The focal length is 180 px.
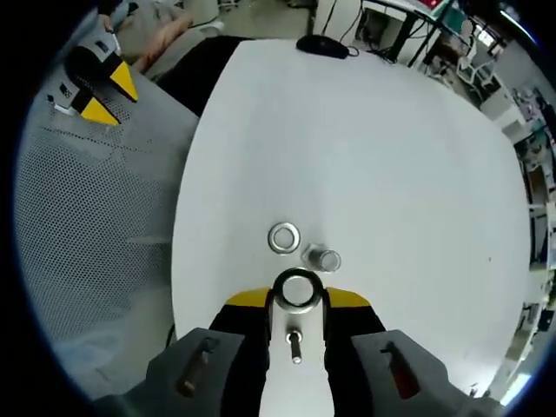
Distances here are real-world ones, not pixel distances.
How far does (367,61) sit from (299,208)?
0.386 meters

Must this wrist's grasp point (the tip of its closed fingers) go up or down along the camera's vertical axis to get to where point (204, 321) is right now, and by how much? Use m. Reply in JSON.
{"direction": "down", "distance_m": 0.088}

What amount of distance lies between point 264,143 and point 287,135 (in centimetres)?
3.3

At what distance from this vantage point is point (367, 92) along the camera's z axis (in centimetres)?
26.5

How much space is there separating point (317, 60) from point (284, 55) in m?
0.069

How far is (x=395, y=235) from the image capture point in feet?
0.702

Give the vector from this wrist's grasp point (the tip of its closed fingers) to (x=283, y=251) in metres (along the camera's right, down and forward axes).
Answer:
(-0.020, -0.007, 0.077)

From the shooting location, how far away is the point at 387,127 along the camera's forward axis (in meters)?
0.250

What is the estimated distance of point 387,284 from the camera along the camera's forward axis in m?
0.201

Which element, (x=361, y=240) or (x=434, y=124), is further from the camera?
(x=434, y=124)

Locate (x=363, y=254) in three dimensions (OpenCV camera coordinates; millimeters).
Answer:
(89, 57, 208)

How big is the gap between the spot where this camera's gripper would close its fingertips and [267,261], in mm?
84

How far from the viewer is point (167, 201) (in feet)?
0.740

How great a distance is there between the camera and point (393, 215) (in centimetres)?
21.9

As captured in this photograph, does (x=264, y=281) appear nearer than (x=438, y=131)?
Yes

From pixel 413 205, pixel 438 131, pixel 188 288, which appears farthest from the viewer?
pixel 438 131

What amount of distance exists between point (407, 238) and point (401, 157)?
12.3cm

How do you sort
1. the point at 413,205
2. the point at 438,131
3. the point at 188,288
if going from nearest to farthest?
the point at 188,288
the point at 413,205
the point at 438,131

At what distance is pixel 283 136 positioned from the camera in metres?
0.235

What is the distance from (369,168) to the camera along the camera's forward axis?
0.760 feet

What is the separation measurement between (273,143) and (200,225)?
0.141 meters

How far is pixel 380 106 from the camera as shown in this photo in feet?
0.852

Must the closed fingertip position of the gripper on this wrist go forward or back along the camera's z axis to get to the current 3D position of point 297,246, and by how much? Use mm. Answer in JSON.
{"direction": "forward", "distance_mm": 78}

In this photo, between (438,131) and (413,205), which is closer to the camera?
(413,205)

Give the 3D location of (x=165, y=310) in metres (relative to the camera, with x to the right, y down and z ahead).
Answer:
(-0.186, 0.151, 0.194)

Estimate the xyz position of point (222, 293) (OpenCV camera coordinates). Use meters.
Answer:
(-0.081, 0.101, 0.192)

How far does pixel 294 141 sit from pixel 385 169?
13.4cm
